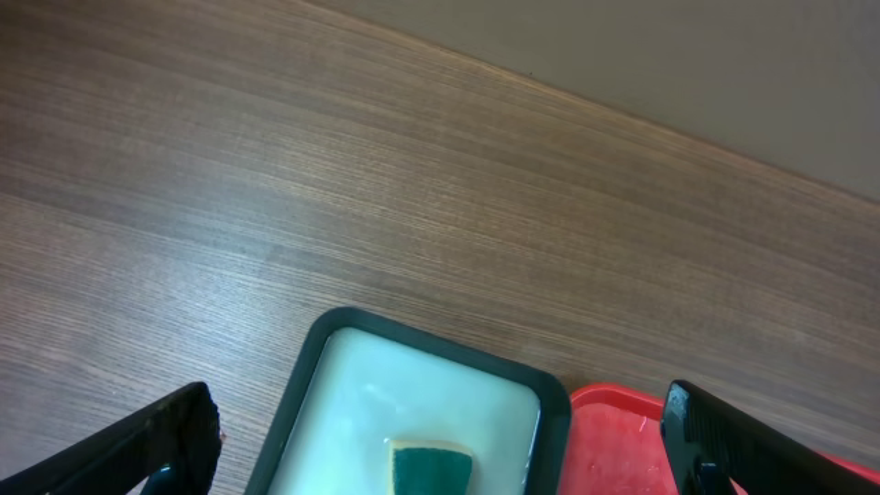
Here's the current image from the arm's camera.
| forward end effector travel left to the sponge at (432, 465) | 127 mm |
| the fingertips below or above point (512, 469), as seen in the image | above |
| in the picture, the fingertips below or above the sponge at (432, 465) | above |
